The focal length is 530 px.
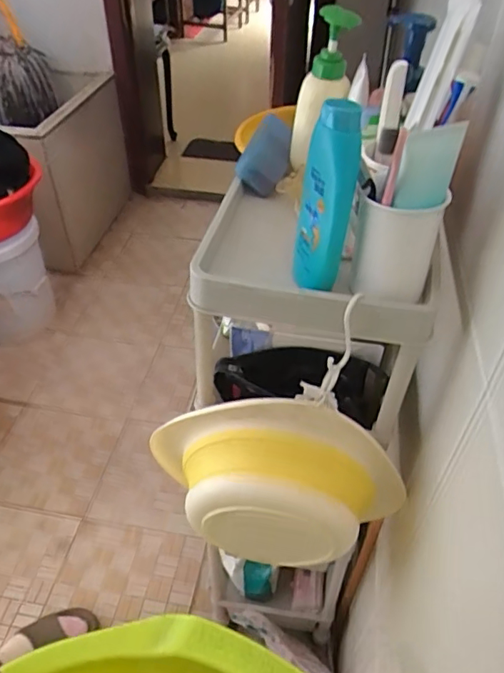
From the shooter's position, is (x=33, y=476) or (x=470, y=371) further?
(x=33, y=476)

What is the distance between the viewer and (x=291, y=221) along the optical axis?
61.2cm

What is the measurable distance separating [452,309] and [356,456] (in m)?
0.18

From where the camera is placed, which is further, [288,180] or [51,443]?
[51,443]

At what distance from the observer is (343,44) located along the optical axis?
564 mm

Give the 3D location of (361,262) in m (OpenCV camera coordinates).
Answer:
(0.102, -0.069, 0.497)

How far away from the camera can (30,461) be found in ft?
4.55

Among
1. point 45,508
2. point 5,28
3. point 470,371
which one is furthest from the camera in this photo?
point 5,28

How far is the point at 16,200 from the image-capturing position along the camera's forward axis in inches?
57.33

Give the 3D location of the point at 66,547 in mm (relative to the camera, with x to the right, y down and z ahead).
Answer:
(-432, 492, 1239)

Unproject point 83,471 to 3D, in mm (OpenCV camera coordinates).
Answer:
(-433, 345, 1363)

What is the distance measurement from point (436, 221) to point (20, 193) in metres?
1.32

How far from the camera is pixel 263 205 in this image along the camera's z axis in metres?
0.63

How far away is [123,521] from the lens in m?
1.28

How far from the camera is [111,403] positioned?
63.66 inches

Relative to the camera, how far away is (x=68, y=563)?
3.867 ft

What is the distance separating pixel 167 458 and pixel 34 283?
3.915ft

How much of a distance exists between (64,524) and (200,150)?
1879 mm

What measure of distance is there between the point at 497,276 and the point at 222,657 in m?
0.39

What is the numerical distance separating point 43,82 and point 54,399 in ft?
4.32

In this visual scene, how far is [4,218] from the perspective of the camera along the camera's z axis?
1.46 meters

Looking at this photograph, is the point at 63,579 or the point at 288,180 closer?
the point at 288,180

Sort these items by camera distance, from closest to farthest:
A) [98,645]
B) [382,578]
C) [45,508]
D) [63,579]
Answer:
1. [98,645]
2. [382,578]
3. [63,579]
4. [45,508]
